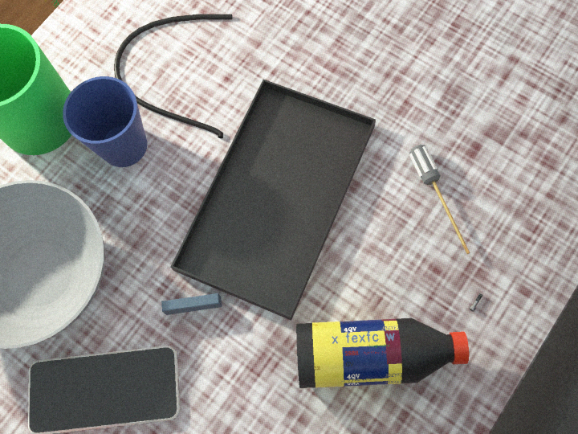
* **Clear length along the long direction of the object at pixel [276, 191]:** 23.0 cm
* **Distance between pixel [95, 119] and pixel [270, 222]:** 22.0 cm
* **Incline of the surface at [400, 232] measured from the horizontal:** 0°
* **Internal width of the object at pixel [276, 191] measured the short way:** 13.0 cm
